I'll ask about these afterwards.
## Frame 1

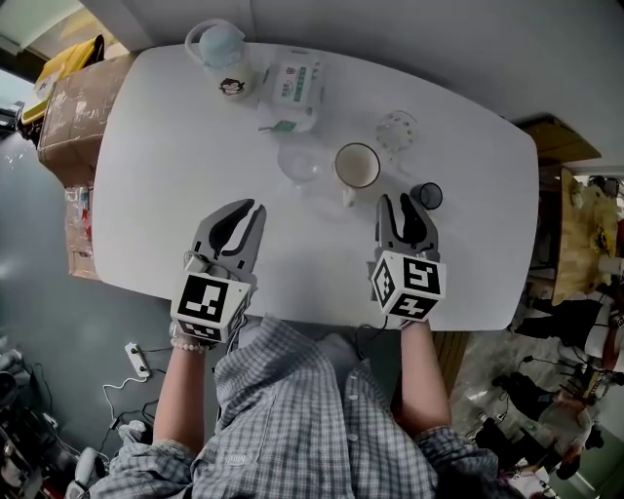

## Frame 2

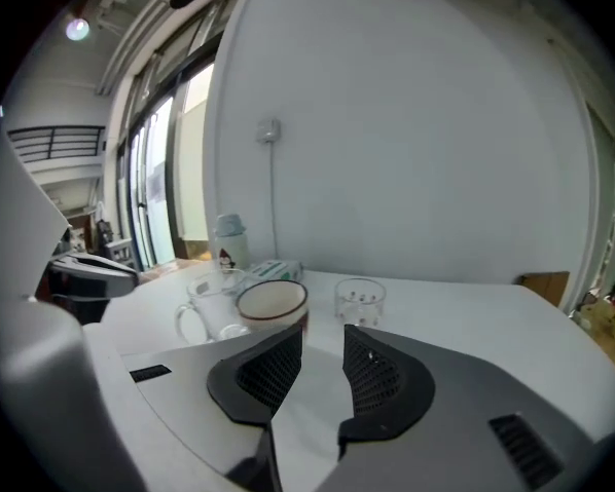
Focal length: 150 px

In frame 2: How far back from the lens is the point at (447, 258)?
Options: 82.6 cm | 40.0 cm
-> 40.0 cm
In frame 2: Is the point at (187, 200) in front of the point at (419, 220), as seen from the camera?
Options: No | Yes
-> No
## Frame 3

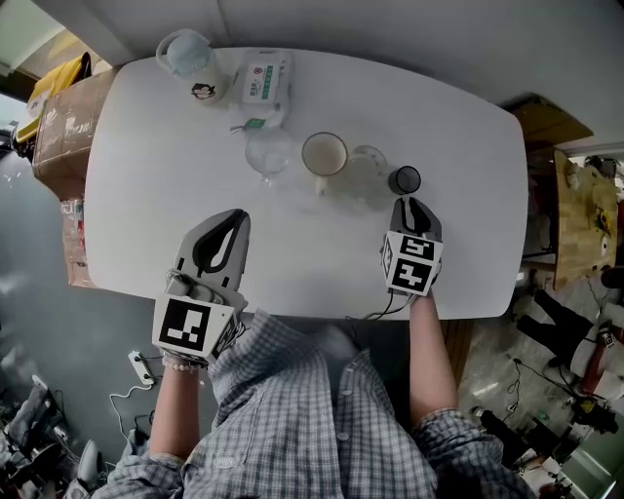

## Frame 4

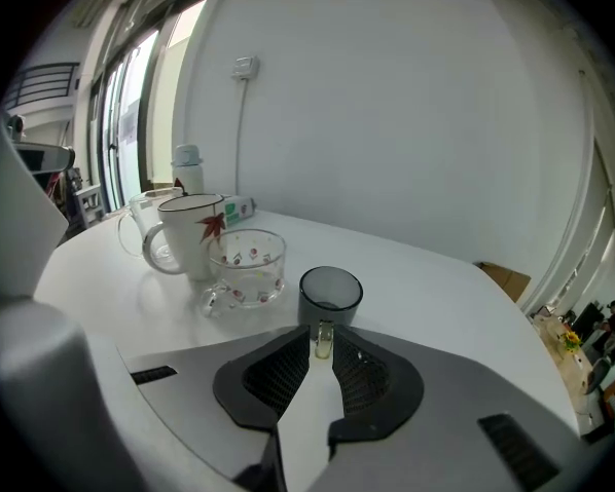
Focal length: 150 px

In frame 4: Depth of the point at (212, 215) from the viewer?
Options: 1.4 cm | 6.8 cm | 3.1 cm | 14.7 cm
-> 14.7 cm
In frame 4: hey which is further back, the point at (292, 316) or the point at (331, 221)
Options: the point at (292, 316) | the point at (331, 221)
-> the point at (331, 221)
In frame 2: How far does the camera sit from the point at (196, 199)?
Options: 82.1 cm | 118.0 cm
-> 118.0 cm
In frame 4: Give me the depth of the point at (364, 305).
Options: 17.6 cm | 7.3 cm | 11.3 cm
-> 17.6 cm
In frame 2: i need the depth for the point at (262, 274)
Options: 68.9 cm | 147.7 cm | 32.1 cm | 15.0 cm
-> 32.1 cm
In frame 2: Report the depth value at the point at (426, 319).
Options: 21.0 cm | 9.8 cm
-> 21.0 cm
